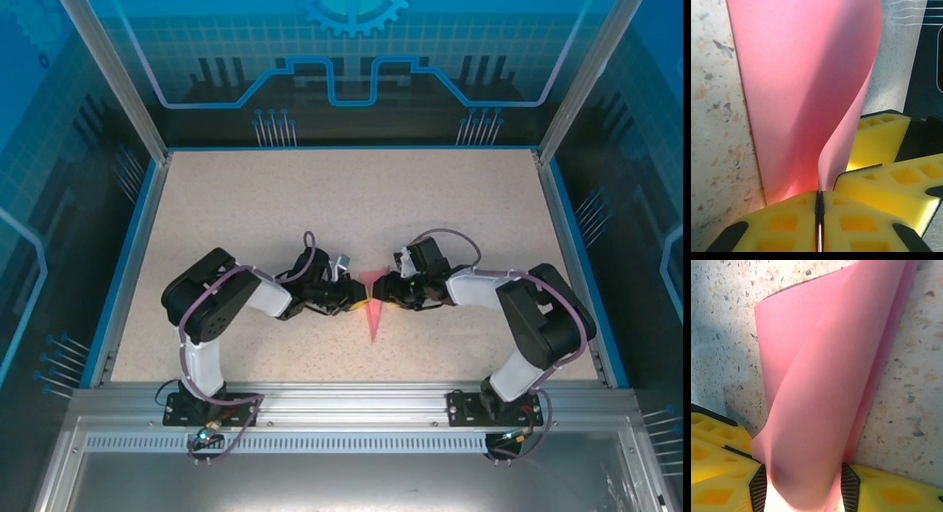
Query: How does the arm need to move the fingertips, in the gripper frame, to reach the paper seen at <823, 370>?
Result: right by 0.7 centimeters, then up by 4.4 centimeters, then forward by 0.9 centimeters
